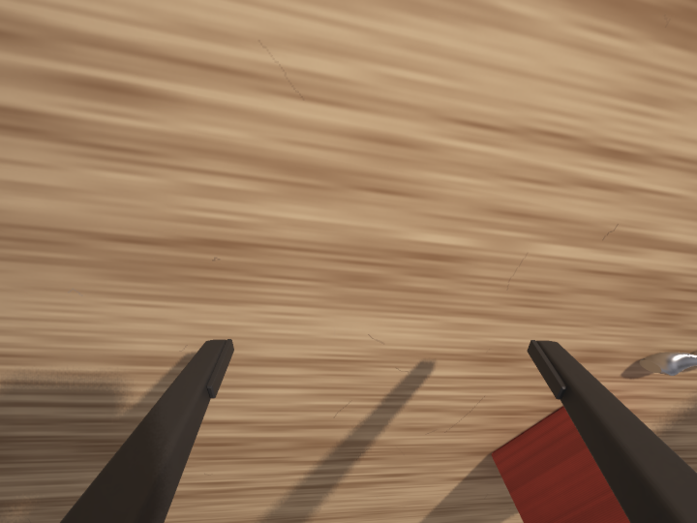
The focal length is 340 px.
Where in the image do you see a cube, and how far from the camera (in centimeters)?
(556, 476), 15.1 centimeters

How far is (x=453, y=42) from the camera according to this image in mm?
78

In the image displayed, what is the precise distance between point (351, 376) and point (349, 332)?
0.076 feet

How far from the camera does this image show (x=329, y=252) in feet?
0.336

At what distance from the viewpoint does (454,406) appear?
0.500 feet

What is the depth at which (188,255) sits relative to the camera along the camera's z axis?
0.097m

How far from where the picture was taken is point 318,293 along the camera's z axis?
0.361 ft

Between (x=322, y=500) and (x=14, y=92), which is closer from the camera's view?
(x=14, y=92)

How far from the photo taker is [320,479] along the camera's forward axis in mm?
171

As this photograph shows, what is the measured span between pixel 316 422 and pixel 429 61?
5.39 inches

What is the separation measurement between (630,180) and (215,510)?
0.226 metres

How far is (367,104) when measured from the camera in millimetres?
82

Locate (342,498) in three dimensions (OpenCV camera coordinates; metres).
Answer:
(-0.003, 0.127, 0.184)

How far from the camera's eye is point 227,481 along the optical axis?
0.528ft

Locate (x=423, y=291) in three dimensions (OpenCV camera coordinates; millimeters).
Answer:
(25, 10, 115)

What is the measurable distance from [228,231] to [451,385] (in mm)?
110

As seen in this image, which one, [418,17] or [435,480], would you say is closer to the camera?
[418,17]

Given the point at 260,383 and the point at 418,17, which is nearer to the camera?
the point at 418,17
